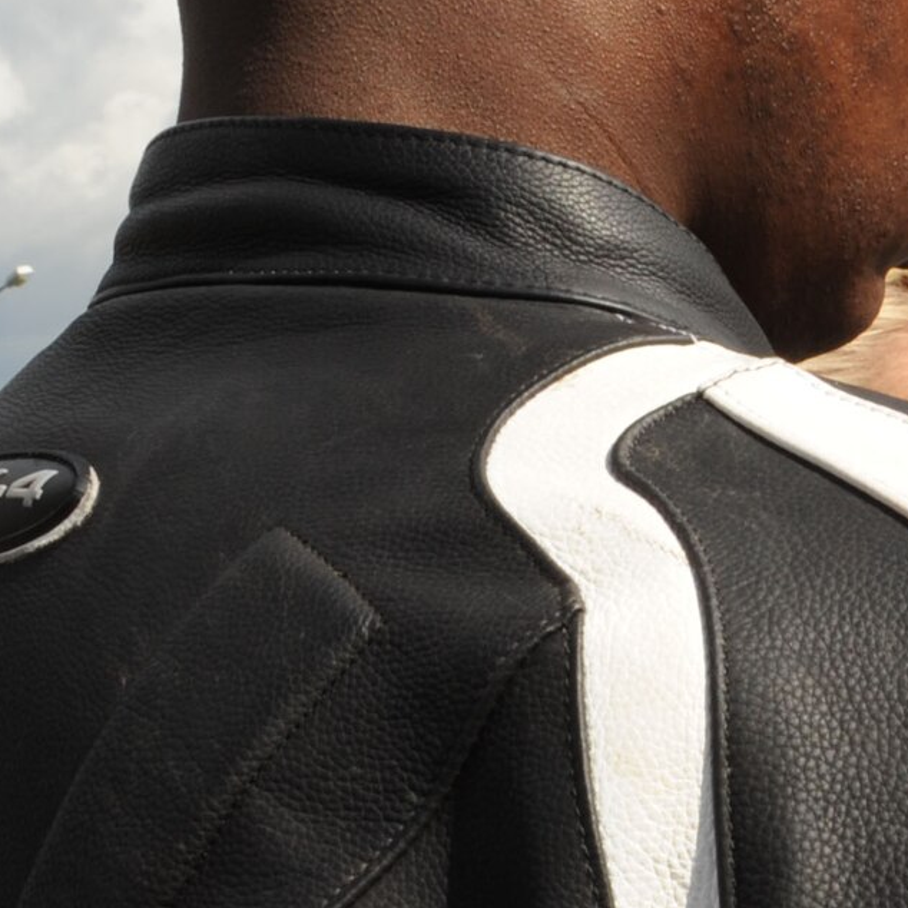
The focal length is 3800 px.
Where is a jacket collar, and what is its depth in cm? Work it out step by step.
Pixel: (406, 221)
Edge pixels: (136, 186), (726, 278)
Apparent size = √((726 − 136)² + (278 − 186)²) = 597 px
Physical size ≈ 14.9 cm
Depth = focal length × physical size ÷ apparent size = 3800 × 14.9 ÷ 597 = 94.8 cm
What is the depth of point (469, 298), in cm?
93.9
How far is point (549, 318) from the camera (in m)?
0.93
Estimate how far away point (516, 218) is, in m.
0.94
